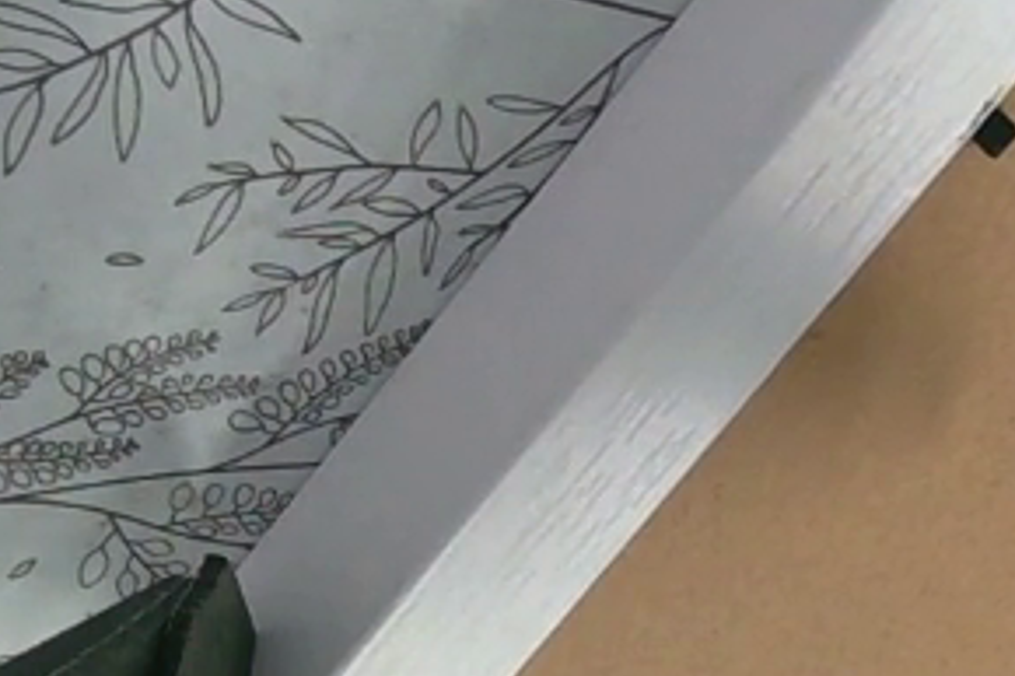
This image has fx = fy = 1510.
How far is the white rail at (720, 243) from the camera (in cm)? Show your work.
Actual span ≈ 2.8 cm
Opposite edges: (592, 135), (812, 320)
Span in pixels = √((812 - 592)² + (320 - 135)²) = 287 px
Depth = focal length · actual span / span in pixels = 1510 · 2.8 / 287 = 14.7 cm
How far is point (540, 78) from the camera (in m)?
0.15
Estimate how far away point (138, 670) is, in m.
0.12
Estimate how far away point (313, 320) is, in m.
0.15
